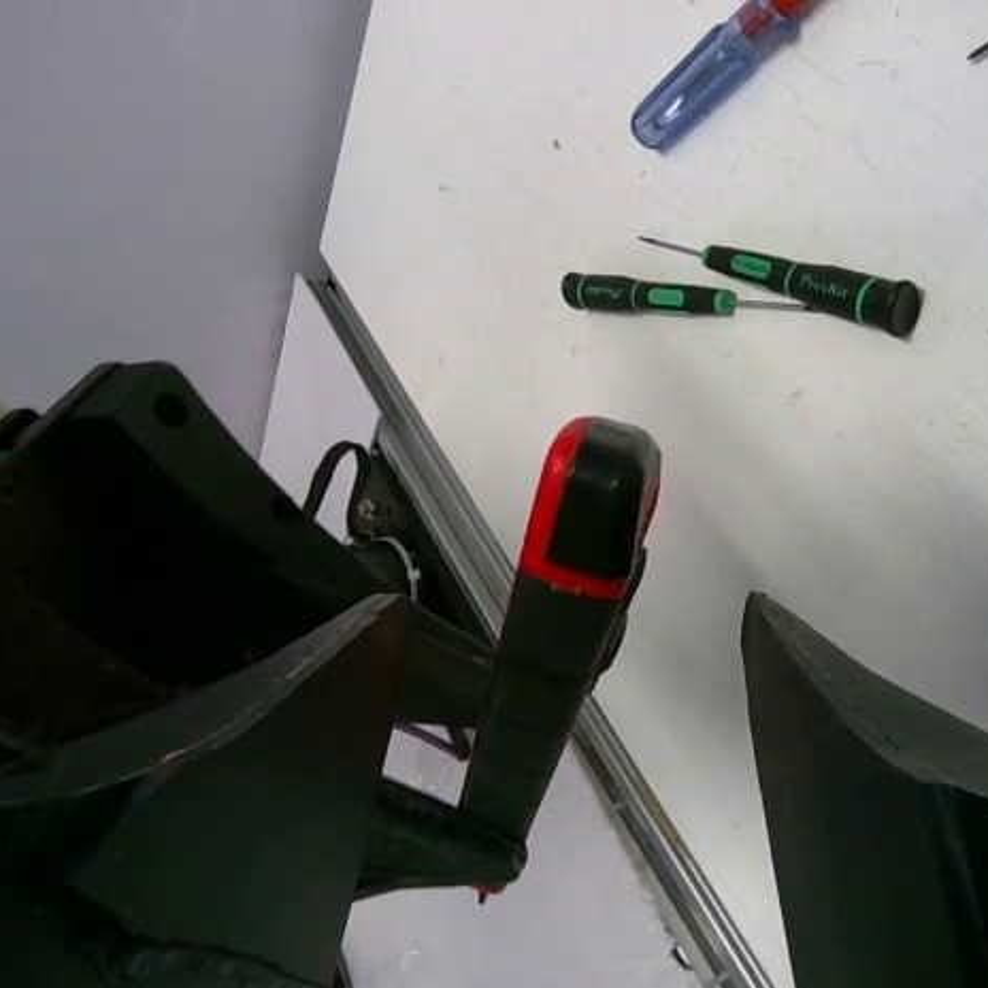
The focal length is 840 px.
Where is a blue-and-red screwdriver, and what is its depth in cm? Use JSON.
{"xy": [733, 47], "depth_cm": 31.3}
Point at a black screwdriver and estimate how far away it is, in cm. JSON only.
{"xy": [867, 299], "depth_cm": 27.9}
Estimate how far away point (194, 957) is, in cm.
7.5
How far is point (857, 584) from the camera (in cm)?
31.0
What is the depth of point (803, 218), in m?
0.312
